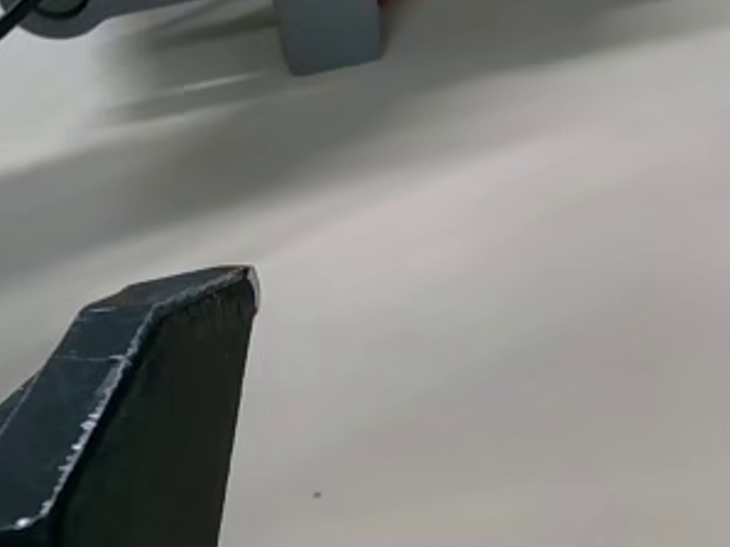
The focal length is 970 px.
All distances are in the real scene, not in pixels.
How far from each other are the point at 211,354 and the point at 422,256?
225 mm

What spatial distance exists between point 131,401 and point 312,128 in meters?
0.30

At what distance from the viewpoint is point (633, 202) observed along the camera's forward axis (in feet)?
1.05

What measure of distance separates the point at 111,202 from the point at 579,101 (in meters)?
0.18

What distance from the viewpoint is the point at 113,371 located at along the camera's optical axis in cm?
7.2

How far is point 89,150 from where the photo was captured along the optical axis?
37.0cm

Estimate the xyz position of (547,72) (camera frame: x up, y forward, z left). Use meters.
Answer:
(0.081, 0.383, -0.074)

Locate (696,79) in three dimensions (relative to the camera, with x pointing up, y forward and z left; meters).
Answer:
(0.077, 0.372, -0.132)

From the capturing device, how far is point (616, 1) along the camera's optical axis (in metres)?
0.42

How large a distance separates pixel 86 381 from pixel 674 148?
305 millimetres

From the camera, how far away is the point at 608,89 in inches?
14.61

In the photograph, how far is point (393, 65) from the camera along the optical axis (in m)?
0.40

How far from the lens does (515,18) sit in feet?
1.35

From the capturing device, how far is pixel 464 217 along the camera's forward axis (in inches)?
12.78

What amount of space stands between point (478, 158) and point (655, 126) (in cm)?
6.9

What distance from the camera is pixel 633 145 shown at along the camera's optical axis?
1.131ft

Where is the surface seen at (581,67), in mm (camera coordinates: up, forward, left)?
(84, 384, -88)
